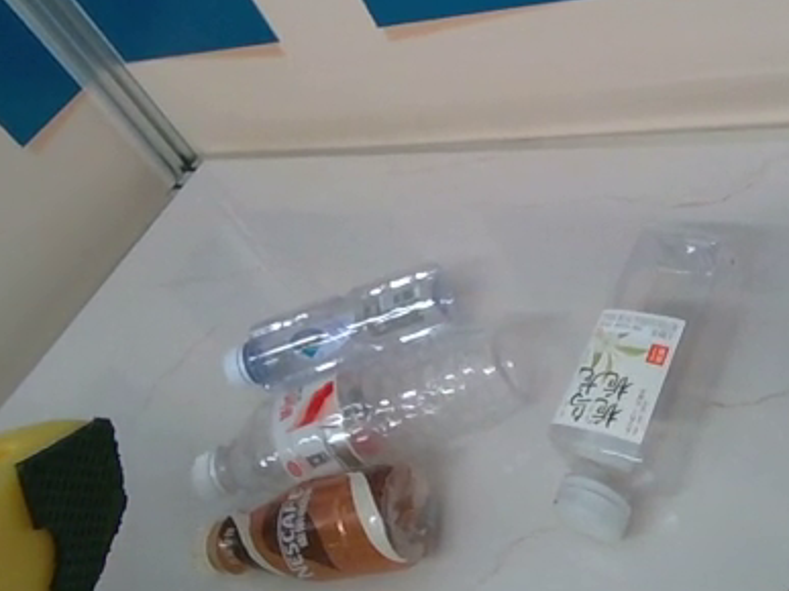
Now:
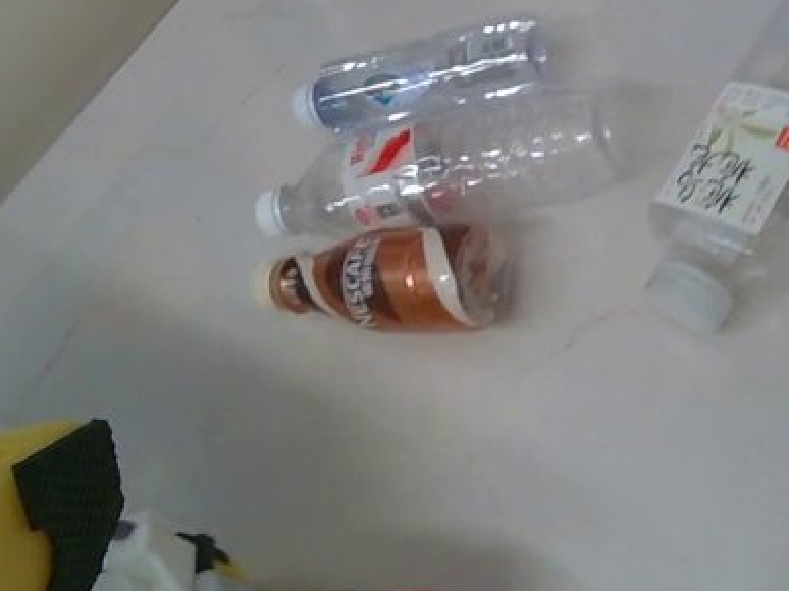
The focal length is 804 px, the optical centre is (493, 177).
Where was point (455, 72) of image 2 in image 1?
[371, 322]
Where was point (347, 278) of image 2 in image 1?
[282, 531]
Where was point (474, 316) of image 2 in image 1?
[403, 553]
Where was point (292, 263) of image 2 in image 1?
[229, 523]
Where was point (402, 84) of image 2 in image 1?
[325, 337]
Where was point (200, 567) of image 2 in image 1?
out of view
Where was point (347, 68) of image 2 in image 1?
[274, 328]
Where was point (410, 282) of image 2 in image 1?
[341, 527]
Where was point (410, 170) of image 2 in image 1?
[336, 418]
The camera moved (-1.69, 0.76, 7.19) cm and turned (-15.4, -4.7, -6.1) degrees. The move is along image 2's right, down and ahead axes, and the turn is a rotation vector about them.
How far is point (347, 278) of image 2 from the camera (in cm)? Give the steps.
Match in image 1: (282, 531)
Lens distortion: small
Corrected for the turn = (282, 531) rotated by (15.4, 4.7, 6.1) degrees = (342, 273)
Shift in x = 342 - 347 = -5 px, too small to triangulate
Estimated depth ≈ 43.5 cm
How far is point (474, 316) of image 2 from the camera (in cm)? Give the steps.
Match in image 1: (403, 553)
Lens distortion: small
Corrected for the turn = (403, 553) rotated by (15.4, 4.7, 6.1) degrees = (449, 306)
Shift in x = 449 - 474 = -25 px
Pixels from centre = 449 - 493 = -44 px
Depth = (focal length · move right - pixels from centre · move ahead) / shift = (804 · (-1.69) - (-44) · 7.19) / (-25) = (-1358.76 - (-316.36)) / (-25) = -1042.4 / (-25) = 41.7 cm
